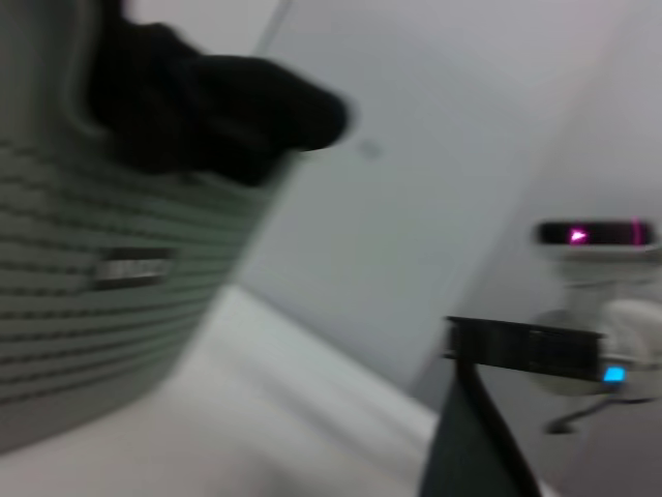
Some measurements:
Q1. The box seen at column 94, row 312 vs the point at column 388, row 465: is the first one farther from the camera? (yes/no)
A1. No.

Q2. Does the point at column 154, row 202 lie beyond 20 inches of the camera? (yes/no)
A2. No.

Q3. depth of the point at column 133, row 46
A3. I'd estimate 20.3 centimeters.

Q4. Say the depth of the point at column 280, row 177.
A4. The point at column 280, row 177 sits about 38.4 centimeters away.

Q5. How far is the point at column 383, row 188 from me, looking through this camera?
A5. I'd estimate 81.9 centimeters.

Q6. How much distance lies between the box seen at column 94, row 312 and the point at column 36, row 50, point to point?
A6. Around 13.3 centimeters, point to point.

